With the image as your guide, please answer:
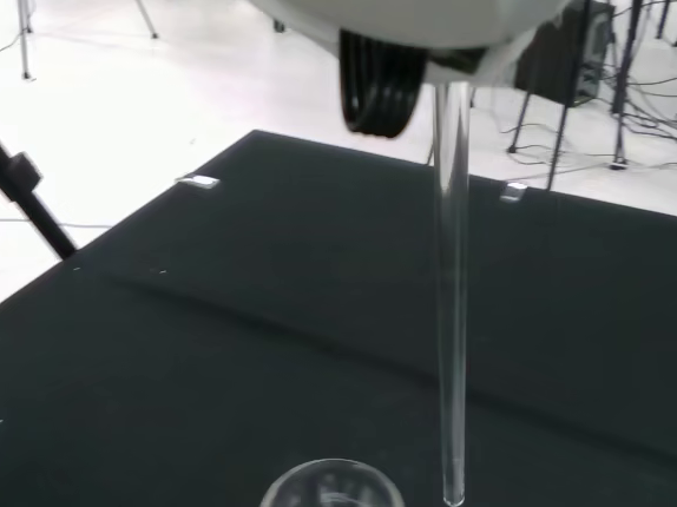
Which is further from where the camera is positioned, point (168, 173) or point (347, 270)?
point (168, 173)

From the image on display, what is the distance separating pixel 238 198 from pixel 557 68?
7.061 ft

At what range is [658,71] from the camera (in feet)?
10.040

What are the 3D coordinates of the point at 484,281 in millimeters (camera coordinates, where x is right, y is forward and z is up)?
(134, 660, -25)

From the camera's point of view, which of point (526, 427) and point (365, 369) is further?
point (365, 369)

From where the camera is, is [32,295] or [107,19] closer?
[32,295]

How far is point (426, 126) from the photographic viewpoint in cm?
263.0

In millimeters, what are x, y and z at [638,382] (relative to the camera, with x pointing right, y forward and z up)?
(229, 554, -99)

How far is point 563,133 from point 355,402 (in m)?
2.035

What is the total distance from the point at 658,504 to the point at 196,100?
8.884ft

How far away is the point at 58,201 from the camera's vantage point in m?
2.275

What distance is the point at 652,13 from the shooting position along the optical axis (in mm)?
3486

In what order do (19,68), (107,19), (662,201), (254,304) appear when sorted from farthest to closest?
1. (107,19)
2. (19,68)
3. (662,201)
4. (254,304)

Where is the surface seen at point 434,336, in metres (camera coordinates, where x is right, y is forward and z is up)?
(0.080, 0.596, -0.069)

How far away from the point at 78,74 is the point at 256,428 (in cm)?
298.9

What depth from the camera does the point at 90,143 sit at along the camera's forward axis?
261.4 centimetres

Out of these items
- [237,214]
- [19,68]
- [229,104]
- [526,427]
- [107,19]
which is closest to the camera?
[526,427]

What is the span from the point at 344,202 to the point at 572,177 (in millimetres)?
1717

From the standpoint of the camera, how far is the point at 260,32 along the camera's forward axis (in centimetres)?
362.7

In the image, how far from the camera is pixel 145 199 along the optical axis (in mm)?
2274

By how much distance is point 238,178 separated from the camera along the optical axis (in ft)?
2.687

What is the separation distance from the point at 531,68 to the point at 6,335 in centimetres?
244.2

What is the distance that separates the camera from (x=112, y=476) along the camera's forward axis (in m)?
0.478
